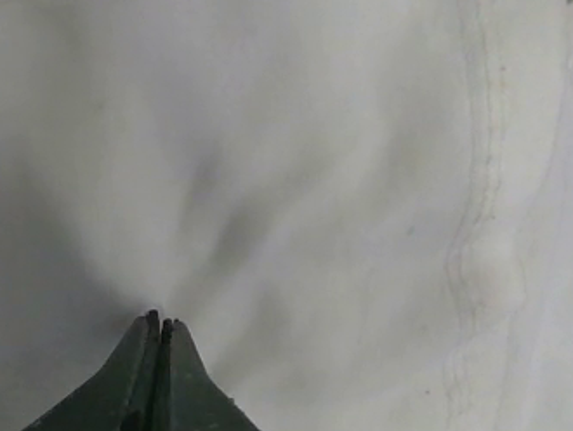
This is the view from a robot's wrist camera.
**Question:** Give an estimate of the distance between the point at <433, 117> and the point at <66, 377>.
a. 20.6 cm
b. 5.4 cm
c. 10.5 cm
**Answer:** c.

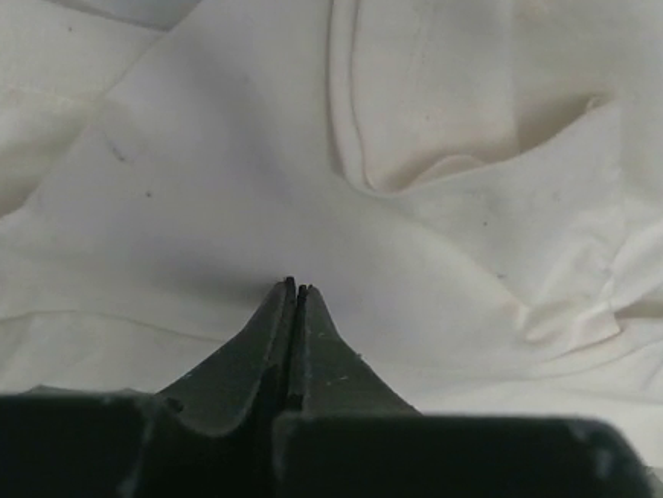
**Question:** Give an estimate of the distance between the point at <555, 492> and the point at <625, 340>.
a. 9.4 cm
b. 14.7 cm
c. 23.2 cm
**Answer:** c.

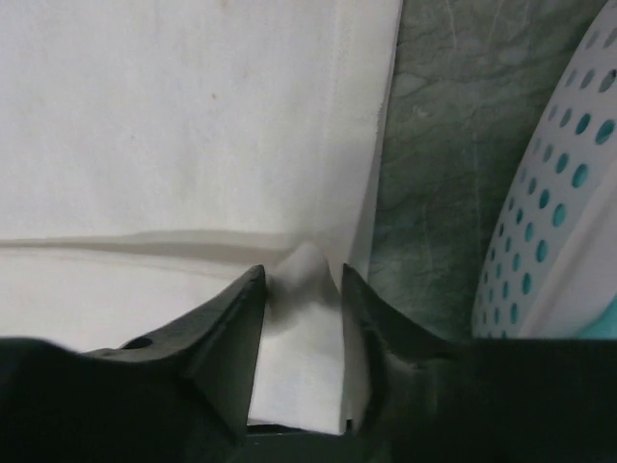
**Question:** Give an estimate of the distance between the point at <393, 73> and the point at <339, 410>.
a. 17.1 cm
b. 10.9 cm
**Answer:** a.

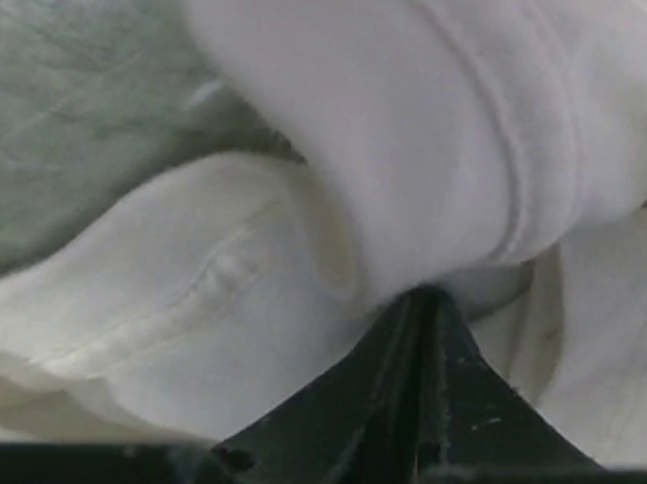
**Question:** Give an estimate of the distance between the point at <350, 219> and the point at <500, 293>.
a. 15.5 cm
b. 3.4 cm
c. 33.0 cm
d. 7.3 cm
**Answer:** b.

